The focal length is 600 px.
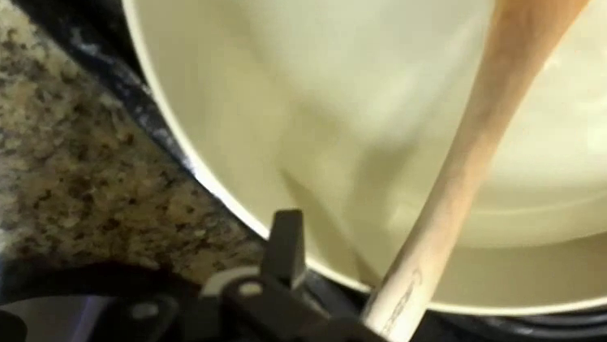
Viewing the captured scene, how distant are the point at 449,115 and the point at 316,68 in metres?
0.064

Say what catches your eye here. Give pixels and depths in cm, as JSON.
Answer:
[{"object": "round cream-white pan", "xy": [541, 276], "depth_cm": 26.9}, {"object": "orange-brown wooden spoon", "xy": [501, 85], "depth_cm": 20.6}]

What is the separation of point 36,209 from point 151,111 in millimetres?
163

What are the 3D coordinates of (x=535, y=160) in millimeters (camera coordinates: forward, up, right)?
(271, 5, 109)

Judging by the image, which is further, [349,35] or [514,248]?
[514,248]

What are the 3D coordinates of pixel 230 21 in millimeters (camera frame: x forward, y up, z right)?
(217, 54, -26)

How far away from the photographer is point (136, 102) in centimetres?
27.0

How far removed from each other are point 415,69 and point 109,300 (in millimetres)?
237

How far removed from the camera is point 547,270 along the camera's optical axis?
0.271 m

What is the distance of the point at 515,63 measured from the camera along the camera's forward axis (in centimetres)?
20.6

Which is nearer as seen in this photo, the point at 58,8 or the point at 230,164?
the point at 230,164

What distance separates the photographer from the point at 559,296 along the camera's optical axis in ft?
0.855

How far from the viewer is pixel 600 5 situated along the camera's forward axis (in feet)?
0.756

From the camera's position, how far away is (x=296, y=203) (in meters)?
0.254

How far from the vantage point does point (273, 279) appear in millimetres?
122

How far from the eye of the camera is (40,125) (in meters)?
0.354

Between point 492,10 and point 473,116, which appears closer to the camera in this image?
point 473,116

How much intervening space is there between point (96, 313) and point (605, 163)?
29.2 centimetres
